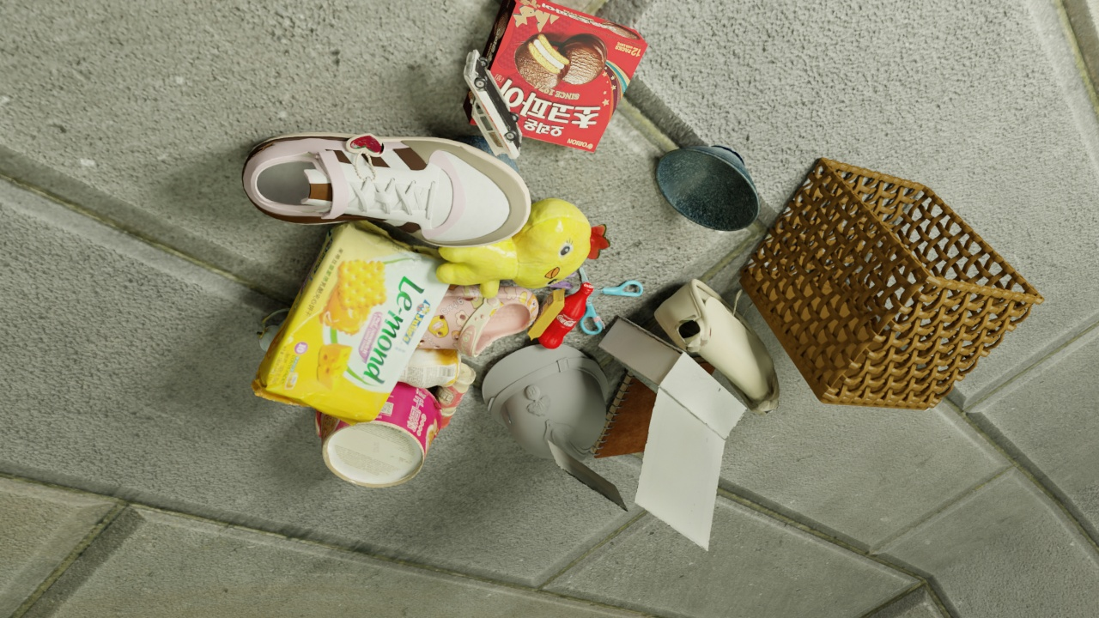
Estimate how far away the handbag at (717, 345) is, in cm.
112.6
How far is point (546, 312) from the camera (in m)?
1.068
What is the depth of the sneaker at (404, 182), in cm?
78.5
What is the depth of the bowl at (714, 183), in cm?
96.4
